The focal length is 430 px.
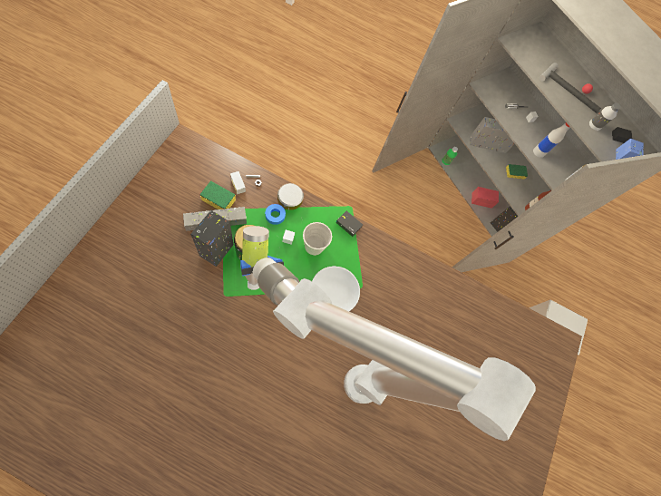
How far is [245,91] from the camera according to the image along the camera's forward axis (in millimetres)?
2624

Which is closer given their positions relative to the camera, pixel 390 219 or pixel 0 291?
pixel 0 291

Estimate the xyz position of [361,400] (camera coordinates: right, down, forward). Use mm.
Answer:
(85, 424, 1190)

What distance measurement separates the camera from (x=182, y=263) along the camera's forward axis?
4.221 ft

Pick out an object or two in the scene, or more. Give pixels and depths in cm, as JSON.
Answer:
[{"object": "cup", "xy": [316, 238], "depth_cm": 137.4}, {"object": "box", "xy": [213, 238], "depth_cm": 114.1}]

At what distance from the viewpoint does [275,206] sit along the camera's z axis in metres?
1.376

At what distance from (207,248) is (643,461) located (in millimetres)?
2420

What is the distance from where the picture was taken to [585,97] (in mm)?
1792

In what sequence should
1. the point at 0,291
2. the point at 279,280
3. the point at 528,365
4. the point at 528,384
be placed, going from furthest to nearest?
the point at 528,365 > the point at 0,291 > the point at 279,280 > the point at 528,384

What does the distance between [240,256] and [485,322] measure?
2.616 feet

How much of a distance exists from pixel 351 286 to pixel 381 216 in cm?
119.0

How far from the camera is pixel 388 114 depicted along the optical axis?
272.3 centimetres

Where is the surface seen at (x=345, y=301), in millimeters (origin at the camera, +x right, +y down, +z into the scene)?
(44, 164, 1312)

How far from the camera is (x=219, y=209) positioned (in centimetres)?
134.9

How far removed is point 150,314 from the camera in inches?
48.06

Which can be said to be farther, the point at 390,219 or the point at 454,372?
the point at 390,219

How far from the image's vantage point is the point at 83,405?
111.4 cm

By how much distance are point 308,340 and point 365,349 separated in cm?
55.3
